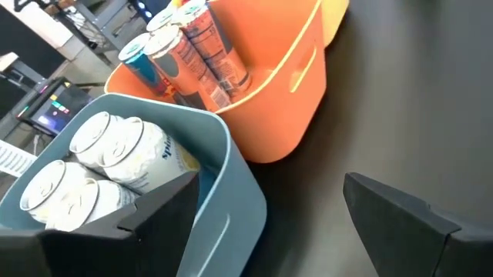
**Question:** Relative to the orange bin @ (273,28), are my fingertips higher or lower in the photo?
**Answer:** The fingertips are lower in the photo.

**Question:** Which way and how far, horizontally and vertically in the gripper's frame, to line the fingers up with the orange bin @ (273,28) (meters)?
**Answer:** Move 0.020 meters right and 0.083 meters up.

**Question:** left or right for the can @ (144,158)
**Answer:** My answer: left.

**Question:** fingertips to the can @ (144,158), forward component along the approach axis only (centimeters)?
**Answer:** 9.6 centimeters along the approach axis.

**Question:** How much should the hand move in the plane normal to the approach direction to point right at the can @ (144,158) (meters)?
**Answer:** Shift 0.099 meters left and 0.031 meters down.

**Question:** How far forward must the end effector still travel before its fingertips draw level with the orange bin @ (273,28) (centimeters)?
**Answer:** 25.6 centimeters more.

